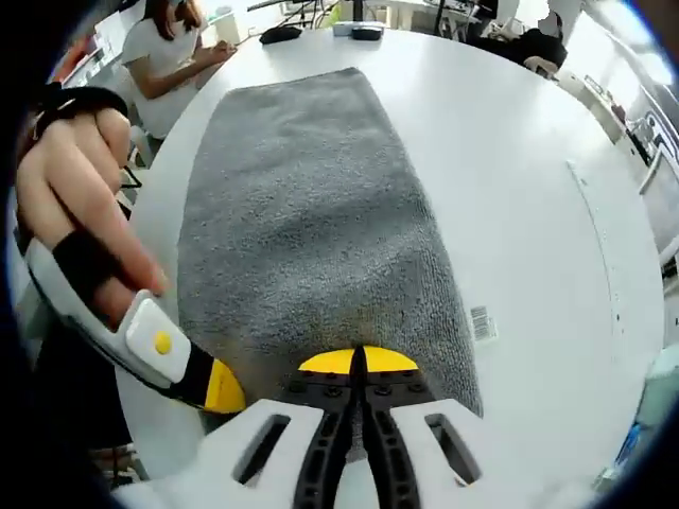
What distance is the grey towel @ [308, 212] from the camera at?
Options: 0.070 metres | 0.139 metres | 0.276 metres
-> 0.139 metres
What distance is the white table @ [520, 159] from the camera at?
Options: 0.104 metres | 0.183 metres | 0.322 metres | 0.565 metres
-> 0.183 metres
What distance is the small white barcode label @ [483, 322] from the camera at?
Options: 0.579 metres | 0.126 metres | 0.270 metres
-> 0.126 metres
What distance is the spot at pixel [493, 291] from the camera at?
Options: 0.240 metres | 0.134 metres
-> 0.134 metres
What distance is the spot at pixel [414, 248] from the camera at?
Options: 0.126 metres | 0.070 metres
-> 0.126 metres
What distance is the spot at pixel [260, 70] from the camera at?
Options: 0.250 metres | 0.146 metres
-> 0.250 metres
